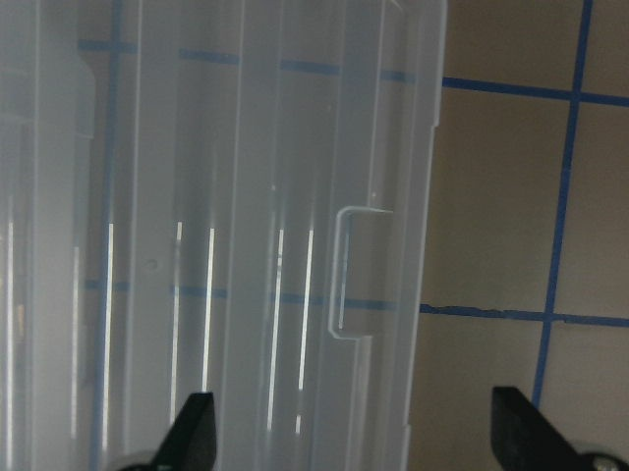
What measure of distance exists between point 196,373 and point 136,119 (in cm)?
27.0

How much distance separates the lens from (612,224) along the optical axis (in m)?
0.499

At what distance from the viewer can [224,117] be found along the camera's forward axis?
18.19 inches

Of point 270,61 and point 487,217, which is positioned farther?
point 487,217

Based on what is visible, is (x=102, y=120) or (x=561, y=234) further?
(x=561, y=234)

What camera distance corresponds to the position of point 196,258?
0.474 metres

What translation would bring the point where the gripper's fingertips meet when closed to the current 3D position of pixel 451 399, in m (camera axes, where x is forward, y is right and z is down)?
(0.346, 0.138, 0.125)

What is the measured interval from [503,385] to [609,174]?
0.261m

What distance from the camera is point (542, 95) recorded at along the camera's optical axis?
1.579ft

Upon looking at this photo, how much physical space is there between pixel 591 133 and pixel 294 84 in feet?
1.052

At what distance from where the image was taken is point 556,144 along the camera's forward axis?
1.598 feet

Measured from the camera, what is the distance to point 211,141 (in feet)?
1.521

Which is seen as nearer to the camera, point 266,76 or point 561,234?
point 266,76

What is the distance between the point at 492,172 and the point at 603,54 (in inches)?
6.75

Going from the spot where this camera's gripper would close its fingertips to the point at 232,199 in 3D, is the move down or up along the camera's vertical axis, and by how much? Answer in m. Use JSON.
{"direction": "up", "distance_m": 0.095}

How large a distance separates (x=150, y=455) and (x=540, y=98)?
0.563 metres

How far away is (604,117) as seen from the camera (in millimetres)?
487

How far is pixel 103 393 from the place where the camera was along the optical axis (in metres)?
0.480

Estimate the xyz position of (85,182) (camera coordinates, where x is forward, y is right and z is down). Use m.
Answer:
(0.458, -0.231, -0.054)

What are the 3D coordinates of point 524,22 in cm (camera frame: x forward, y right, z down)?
(47.3, 21.6, -22.2)

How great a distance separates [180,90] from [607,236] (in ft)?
1.577

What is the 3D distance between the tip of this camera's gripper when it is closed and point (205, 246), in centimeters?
34.1

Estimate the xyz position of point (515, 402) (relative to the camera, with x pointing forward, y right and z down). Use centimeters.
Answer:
(13.2, 5.7, 4.8)

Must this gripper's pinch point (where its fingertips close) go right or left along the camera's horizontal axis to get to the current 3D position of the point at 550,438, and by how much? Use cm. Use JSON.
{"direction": "right", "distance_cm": 4.6}

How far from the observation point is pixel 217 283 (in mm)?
478
